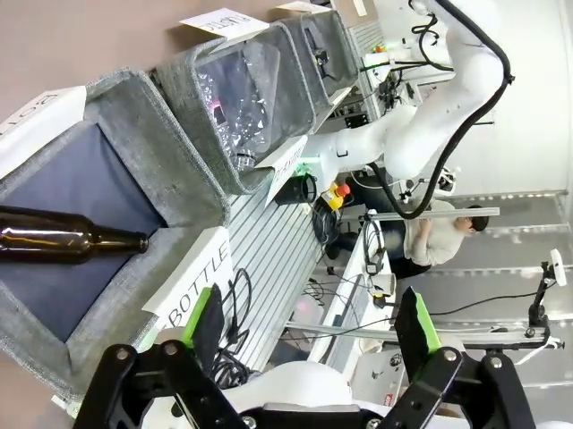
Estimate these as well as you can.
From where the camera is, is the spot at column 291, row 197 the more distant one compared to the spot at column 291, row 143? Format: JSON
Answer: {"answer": true}
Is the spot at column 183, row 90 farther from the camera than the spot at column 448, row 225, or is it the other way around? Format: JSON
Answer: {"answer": "spot at column 448, row 225"}
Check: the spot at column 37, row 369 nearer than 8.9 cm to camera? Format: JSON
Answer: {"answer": false}
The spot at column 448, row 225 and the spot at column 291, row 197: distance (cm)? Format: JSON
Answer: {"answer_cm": 183.8}
